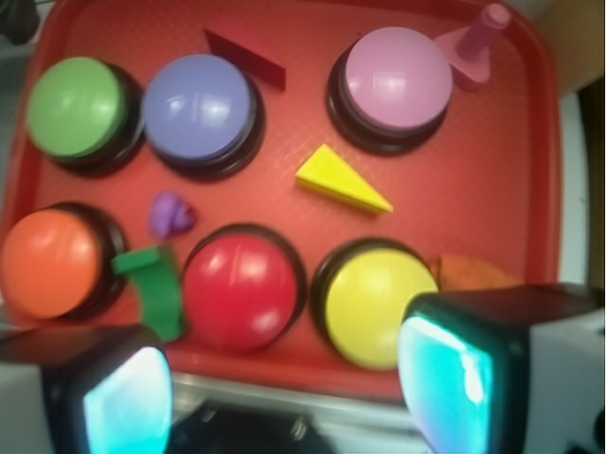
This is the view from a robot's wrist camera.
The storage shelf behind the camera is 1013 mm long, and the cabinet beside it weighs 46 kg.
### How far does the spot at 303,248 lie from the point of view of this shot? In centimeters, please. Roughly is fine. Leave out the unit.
22

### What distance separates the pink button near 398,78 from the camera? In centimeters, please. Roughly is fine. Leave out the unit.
20

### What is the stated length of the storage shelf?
The stated length of the storage shelf is 1013 mm.

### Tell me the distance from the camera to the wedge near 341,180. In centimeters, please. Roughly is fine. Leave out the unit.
20

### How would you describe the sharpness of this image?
The image is somewhat soft and hazy rather than sharply focused.

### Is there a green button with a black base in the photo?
Yes, there is a green button with a black base.

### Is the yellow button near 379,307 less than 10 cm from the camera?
Nope

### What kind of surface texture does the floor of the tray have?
A fine, pebbled texture

